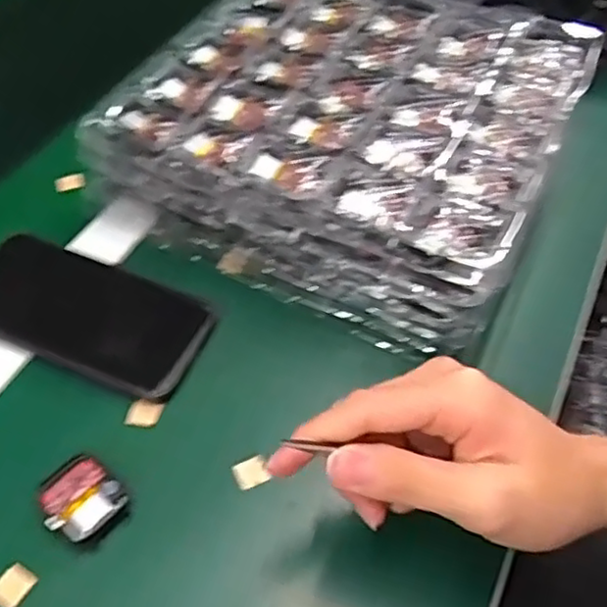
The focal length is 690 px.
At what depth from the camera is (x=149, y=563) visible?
0.39m

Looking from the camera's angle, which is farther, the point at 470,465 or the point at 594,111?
the point at 594,111

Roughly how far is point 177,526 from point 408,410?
17.6cm

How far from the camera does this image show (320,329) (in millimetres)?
442

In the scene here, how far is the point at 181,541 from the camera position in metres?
0.40

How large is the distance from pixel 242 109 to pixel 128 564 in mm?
292

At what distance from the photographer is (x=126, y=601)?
381 millimetres

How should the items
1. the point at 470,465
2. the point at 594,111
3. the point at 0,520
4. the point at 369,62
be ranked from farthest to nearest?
the point at 594,111 → the point at 369,62 → the point at 0,520 → the point at 470,465

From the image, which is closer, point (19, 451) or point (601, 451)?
point (601, 451)

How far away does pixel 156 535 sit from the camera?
0.40 m

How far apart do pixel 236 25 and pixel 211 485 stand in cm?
35.8

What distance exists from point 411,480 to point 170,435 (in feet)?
0.54

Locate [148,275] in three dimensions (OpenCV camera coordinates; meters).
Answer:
(-0.105, -0.020, 0.463)

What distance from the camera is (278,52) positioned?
506 millimetres

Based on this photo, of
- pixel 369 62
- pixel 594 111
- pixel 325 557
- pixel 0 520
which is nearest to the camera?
pixel 0 520

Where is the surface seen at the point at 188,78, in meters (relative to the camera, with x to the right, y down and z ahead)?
(-0.085, -0.166, 0.495)

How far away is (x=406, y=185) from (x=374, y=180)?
0.02m

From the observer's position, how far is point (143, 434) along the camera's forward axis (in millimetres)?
400

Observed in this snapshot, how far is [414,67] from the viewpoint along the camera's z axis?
48.8 centimetres

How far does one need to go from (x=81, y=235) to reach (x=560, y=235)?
426 millimetres

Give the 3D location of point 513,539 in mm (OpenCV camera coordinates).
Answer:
(89, 100, 300)

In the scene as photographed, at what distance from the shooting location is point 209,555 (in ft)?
1.31

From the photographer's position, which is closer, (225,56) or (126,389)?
(126,389)
